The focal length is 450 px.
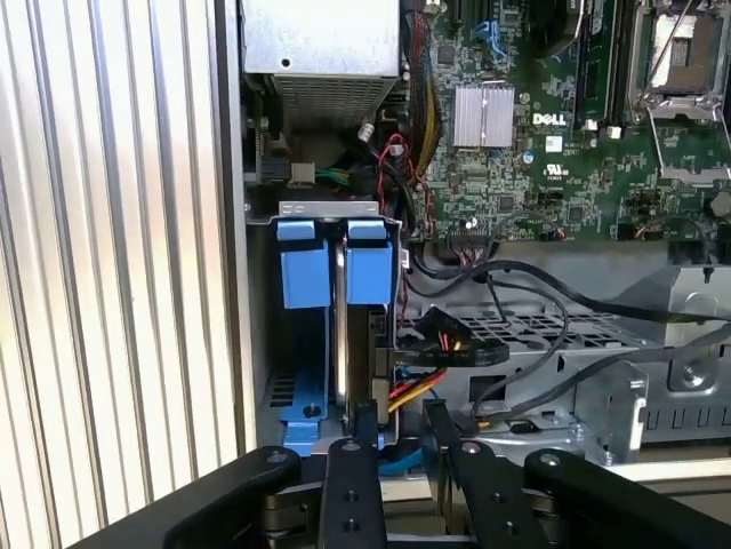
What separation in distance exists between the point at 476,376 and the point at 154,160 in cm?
21.6

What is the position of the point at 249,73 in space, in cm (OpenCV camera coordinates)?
(-4.6, -8.3, 18.0)

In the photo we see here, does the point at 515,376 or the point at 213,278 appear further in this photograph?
the point at 515,376

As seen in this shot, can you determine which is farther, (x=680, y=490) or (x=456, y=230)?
(x=456, y=230)

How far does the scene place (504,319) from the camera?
354 millimetres

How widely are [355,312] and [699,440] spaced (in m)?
0.274

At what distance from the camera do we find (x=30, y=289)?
7.18 inches

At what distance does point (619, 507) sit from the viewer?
0.271 feet

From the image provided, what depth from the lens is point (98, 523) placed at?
206mm

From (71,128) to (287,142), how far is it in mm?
98

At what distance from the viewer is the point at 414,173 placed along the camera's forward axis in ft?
0.925

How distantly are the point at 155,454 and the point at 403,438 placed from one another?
11.6 cm

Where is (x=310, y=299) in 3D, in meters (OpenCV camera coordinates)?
(-0.025, 0.008, 0.207)

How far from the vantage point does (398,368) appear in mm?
219

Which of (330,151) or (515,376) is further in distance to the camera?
(330,151)

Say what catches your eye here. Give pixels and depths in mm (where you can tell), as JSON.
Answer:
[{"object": "perforated grey metal cage", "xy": [548, 333]}, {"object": "green motherboard", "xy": [537, 149], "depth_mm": 343}]

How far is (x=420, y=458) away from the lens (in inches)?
8.85

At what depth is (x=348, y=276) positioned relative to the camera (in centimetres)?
20.6
